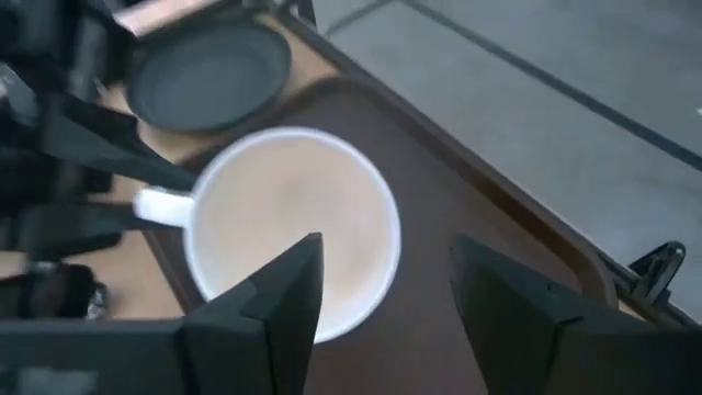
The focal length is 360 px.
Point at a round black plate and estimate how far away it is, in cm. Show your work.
Location: (213, 71)
Opposite edges: (127, 85), (288, 69)
Size in pixels = √((288 - 127)² + (85 - 69)²) = 162 px
Actual size ≈ 24.1 cm
Distance = focal length × actual size / size in pixels = 360 × 24.1 / 162 = 53.6 cm
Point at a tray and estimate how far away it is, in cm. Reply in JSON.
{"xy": [406, 354], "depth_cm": 33.2}
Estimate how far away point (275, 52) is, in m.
0.553
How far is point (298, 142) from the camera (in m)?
0.149
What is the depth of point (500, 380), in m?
0.076
